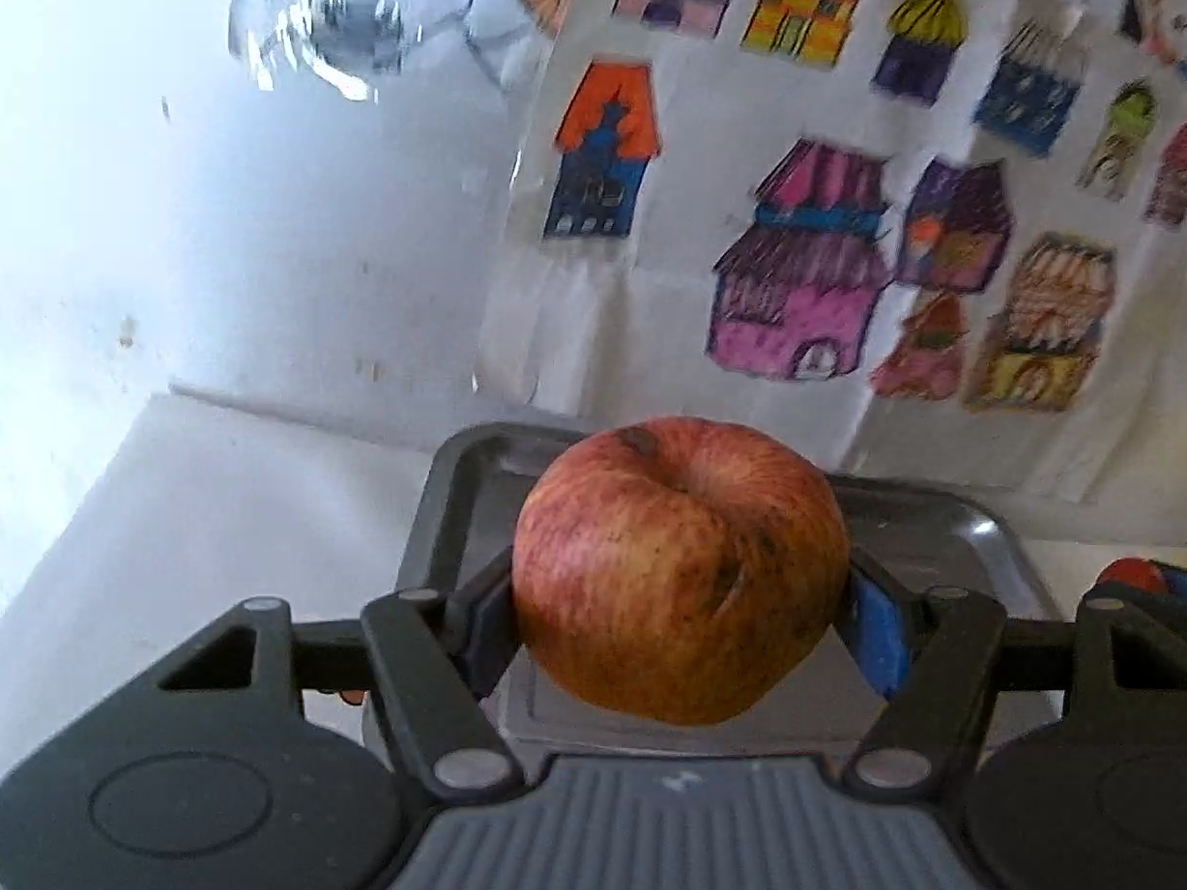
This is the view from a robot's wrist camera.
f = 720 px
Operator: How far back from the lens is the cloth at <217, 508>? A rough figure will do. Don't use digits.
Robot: twenty-six centimetres
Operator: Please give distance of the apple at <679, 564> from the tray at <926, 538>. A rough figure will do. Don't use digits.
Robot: thirty centimetres
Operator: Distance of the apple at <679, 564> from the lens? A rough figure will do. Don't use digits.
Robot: eleven centimetres
